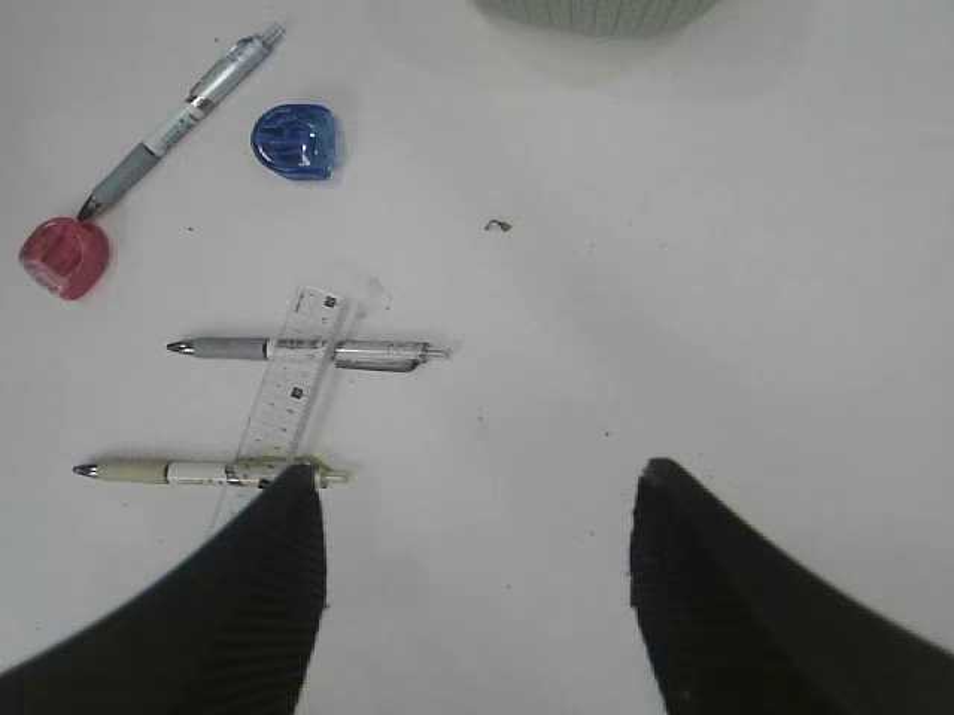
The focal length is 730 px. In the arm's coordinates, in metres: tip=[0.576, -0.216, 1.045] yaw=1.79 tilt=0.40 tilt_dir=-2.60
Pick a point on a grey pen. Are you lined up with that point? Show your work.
Grey pen: at (249, 51)
Where the gripper would land: (530, 352)
Gap right in the image ≈ -0.148 m
Gap up in the image ≈ 0.159 m
Image right, in the arm's axes = (cos(yaw), sin(yaw)) = (cos(1.79), sin(1.79)) = (-0.217, 0.976)
Image up, in the arm's axes = (-sin(yaw), cos(yaw)) = (-0.976, -0.217)
Move = gap right × image right + gap up × image up = -0.148 × (-0.217, 0.976) + 0.159 × (-0.976, -0.217) = (-0.123, -0.179) m
Goal = tip + move = (0.576, -0.216) + (-0.123, -0.179) = (0.453, -0.395) m
Length of the move = √((-0.123)² + (-0.179)²) = 0.217 m
Lined up (within 0.02 m)? 0.217 ≥ 0.02, so no
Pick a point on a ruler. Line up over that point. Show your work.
Ruler: at (295, 371)
Where the gripper would land: (530, 352)
Gap right in the image ≈ -0.121 m
Gap up in the image ≈ -0.010 m
Image right, in the arm's axes = (cos(yaw), sin(yaw)) = (cos(1.79), sin(1.79)) = (-0.217, 0.976)
Image up, in the arm's axes = (-sin(yaw), cos(yaw)) = (-0.976, -0.217)
Move = gap right × image right + gap up × image up = -0.121 × (-0.217, 0.976) + (-0.010) × (-0.976, -0.217) = (0.036, -0.116) m
Goal = tip + move = (0.576, -0.216) + (0.036, -0.116) = (0.612, -0.332) m
Length of the move = √(0.036² + (-0.116)²) = 0.121 m
Lined up already (within 0.02 m)? 0.121 ≥ 0.02, so no
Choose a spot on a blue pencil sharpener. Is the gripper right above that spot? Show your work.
Blue pencil sharpener: at (292, 137)
Where the gripper would land: (530, 352)
Gap right in the image ≈ -0.121 m
Gap up in the image ≈ 0.111 m
Image right, in the arm's axes = (cos(yaw), sin(yaw)) = (cos(1.79), sin(1.79)) = (-0.217, 0.976)
Image up, in the arm's axes = (-sin(yaw), cos(yaw)) = (-0.976, -0.217)
Move = gap right × image right + gap up × image up = -0.121 × (-0.217, 0.976) + 0.111 × (-0.976, -0.217) = (-0.082, -0.142) m
Goal = tip + move = (0.576, -0.216) + (-0.082, -0.142) = (0.494, -0.358) m
Length of the move = √((-0.082)² + (-0.142)²) = 0.164 m
Lined up (within 0.02 m)? 0.164 ≥ 0.02, so no
